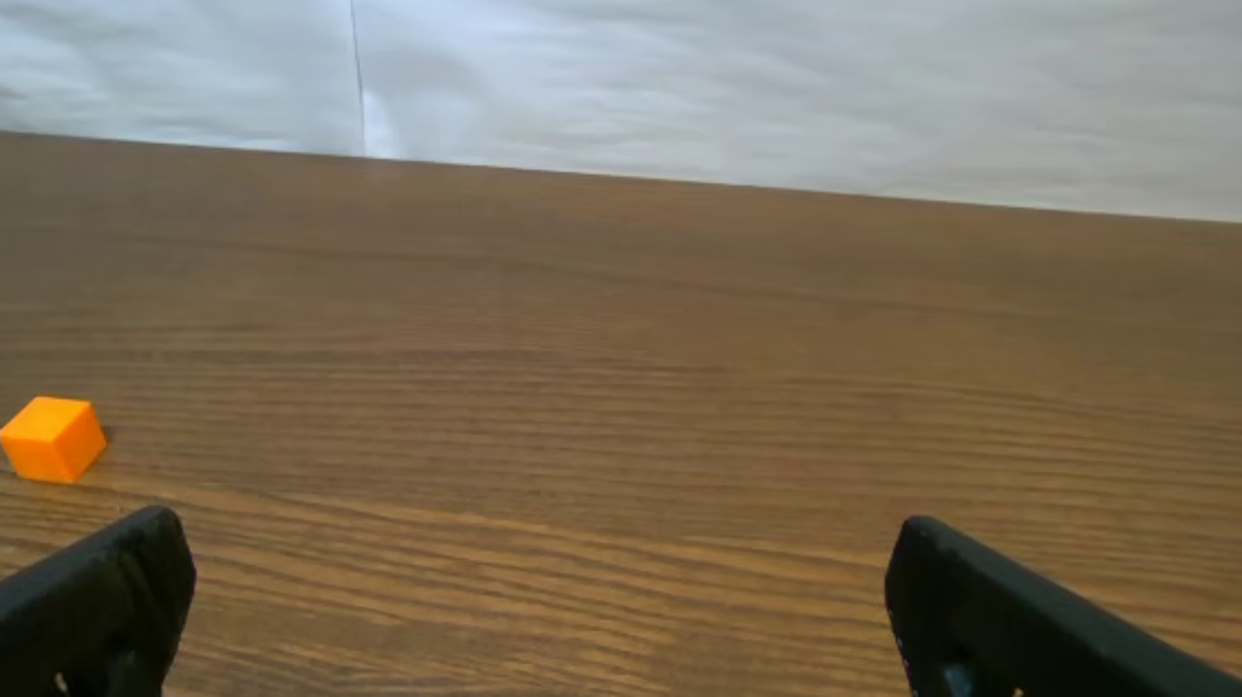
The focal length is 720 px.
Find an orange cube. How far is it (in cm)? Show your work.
Location: (49, 442)
Opposite edges: (52, 395), (52, 481)
Span in pixels = 481 − 395 = 86 px
Physical span ≈ 3.9 cm
Distance from the camera = focal length × physical span ÷ span in pixels = 720 × 3.9 ÷ 86 = 32.7 cm
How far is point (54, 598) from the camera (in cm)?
7.5
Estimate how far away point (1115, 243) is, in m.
0.546
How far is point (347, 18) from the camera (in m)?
0.579
